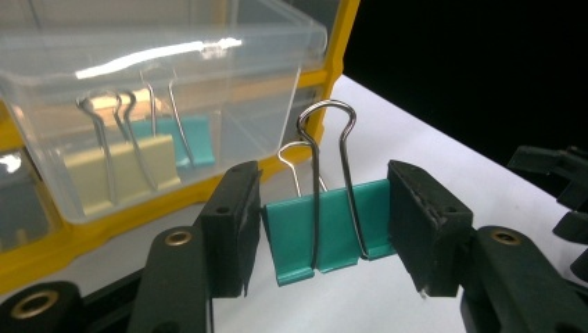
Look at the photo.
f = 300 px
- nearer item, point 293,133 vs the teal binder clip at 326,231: teal binder clip at 326,231
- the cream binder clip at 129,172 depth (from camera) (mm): 133
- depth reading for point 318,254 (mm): 86
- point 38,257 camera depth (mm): 203
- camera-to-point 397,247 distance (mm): 87
